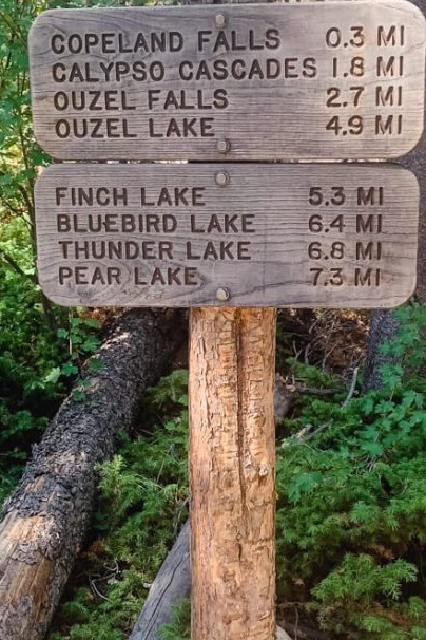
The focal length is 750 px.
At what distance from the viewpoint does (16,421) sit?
16.0 feet

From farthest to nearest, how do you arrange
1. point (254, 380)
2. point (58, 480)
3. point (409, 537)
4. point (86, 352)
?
point (86, 352) → point (58, 480) → point (409, 537) → point (254, 380)

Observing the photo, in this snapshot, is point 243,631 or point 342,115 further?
point 243,631

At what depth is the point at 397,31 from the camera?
5.99 feet

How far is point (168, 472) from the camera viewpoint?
13.9 feet

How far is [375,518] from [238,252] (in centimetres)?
160

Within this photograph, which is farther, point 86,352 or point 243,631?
point 86,352

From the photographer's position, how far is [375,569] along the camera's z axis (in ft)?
10.3

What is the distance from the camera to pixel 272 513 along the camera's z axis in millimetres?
2473

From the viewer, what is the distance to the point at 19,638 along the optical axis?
317cm

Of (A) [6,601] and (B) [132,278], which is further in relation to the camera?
(A) [6,601]

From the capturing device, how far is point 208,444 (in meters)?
2.36

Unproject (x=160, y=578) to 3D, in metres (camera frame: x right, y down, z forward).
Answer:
(-0.24, 1.17, 3.54)

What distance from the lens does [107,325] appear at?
5861mm

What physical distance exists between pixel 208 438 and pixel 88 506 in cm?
191

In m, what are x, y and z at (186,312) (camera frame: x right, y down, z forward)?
(-0.22, -0.07, 6.34)

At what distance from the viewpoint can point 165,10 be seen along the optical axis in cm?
189

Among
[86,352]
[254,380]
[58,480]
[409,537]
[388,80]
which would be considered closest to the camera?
[388,80]

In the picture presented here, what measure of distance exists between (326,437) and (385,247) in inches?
90.9

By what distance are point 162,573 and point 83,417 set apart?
50.3 inches

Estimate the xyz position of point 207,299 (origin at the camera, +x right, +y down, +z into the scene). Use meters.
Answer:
(-0.02, -0.06, 2.05)

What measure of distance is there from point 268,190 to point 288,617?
7.07 ft

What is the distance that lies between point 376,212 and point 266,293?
1.19 feet
